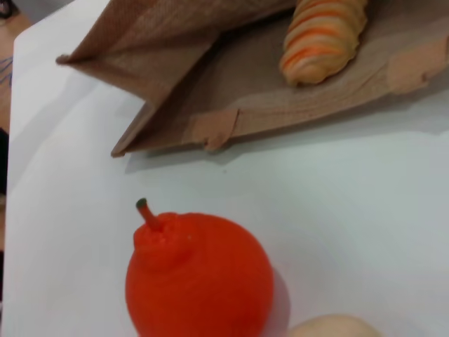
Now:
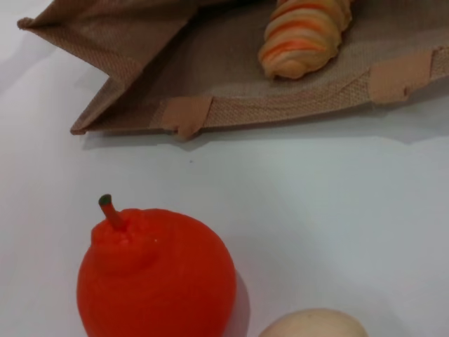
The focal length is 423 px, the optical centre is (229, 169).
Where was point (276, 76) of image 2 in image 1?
[298, 84]
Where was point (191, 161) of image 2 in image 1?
[223, 170]
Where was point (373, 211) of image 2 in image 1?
[403, 199]
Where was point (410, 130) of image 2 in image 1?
[435, 118]
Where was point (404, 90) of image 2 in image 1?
[422, 76]
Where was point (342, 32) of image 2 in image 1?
[358, 34]
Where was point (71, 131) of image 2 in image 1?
[112, 154]
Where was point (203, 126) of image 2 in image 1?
[231, 135]
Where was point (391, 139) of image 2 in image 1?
[417, 128]
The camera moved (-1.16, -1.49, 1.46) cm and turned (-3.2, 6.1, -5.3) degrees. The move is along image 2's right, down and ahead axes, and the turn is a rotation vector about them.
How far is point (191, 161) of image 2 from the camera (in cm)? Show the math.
Match in image 1: (223, 170)
Lens distortion: small
Corrected for the turn = (223, 170) rotated by (3.2, -6.1, 5.3) degrees = (179, 144)
Parallax in y = 144 - 161 = -17 px
Pixels from centre = 144 - 169 = -25 px
Depth = (focal length * move down - pixels from centre * move ahead) / parallax = (423 * (-1.49) - (-25) * 1.46) / (-17) = (-630.27 - (-36.5)) / (-17) = -593.77 / (-17) = 34.9 cm
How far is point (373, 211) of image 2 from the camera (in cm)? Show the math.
Match in image 1: (403, 199)
Lens distortion: small
Corrected for the turn = (403, 199) rotated by (3.2, -6.1, 5.3) degrees = (350, 188)
Parallax in x = 350 - 373 = -23 px
Pixels from centre = 350 - 229 = 121 px
Depth = (focal length * move right - pixels from centre * move ahead) / parallax = (423 * (-1.16) - 121 * 1.46) / (-23) = (-490.68 - 176.66) / (-23) = -667.34 / (-23) = 29.0 cm
